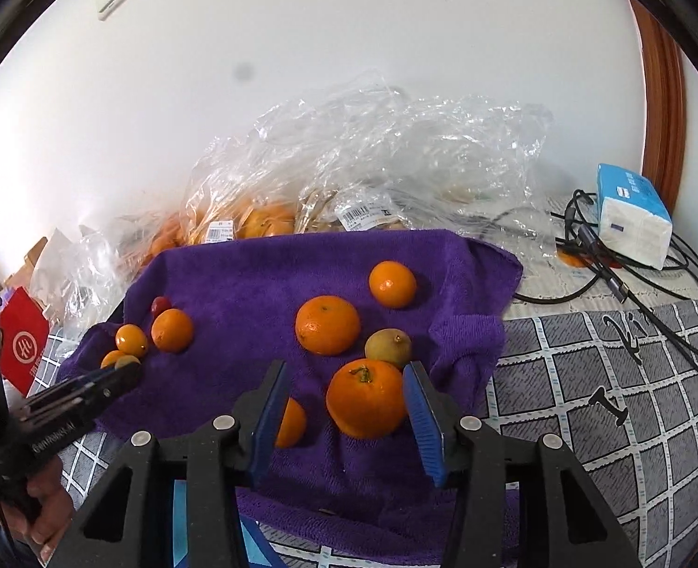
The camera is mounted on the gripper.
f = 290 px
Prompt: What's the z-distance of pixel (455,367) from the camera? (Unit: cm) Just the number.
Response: 13

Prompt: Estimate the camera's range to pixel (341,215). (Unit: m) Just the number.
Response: 0.26

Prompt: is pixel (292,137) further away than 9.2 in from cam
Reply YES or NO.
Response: YES.

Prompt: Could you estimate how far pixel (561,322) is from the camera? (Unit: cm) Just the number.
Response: 16

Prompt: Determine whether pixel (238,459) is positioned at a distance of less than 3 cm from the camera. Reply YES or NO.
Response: NO.

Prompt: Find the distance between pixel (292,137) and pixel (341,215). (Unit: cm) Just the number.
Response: 13

